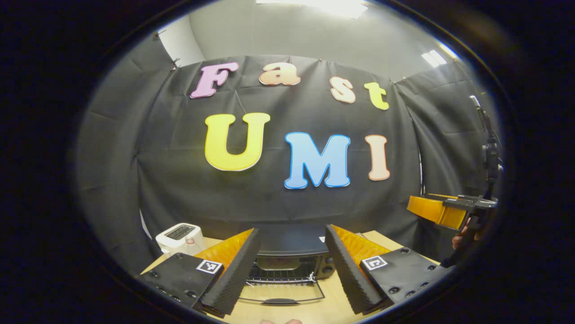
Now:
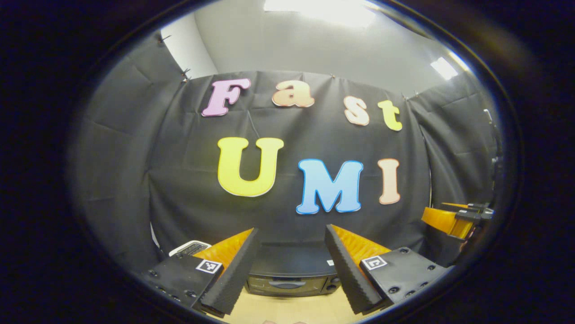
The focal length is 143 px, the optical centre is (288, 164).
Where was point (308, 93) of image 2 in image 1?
[295, 73]
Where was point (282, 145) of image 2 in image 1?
[268, 118]
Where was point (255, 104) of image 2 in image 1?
[243, 84]
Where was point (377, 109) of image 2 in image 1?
[363, 89]
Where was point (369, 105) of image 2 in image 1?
[355, 85]
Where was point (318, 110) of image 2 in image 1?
[304, 88]
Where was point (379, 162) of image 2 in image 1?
[366, 137]
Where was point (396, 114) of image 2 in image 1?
[383, 95]
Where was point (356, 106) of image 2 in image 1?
[342, 86]
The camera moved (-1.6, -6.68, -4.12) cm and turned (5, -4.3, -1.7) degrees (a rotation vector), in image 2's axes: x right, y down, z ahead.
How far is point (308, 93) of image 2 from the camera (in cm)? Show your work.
Match in image 1: (295, 73)
Lens distortion: too large to triangulate
Depth by eye ≈ 76.5 cm
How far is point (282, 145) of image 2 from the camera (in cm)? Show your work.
Match in image 1: (268, 118)
Lens distortion: too large to triangulate
Depth by eye ≈ 70.6 cm
